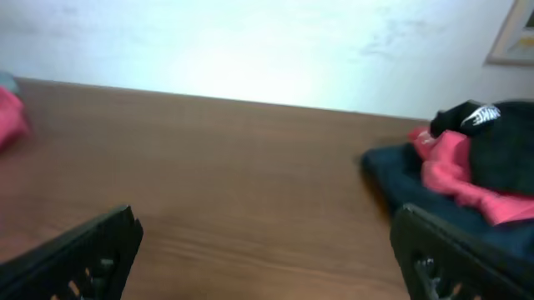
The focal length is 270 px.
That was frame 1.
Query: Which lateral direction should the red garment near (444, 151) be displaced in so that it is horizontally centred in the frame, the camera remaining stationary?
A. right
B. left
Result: B. left
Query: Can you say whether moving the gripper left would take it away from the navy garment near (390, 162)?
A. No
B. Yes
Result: B. Yes
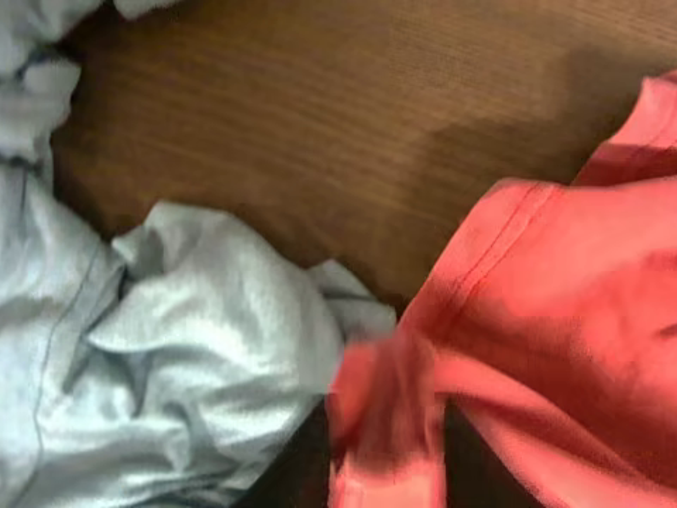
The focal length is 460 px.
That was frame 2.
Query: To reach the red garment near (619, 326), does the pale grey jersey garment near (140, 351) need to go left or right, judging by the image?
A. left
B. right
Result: B. right
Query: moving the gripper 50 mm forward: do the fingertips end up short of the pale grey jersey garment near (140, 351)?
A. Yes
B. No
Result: A. Yes
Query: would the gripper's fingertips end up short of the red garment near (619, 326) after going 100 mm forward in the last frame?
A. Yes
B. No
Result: B. No
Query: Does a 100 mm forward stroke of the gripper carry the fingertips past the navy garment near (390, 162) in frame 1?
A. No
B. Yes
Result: A. No
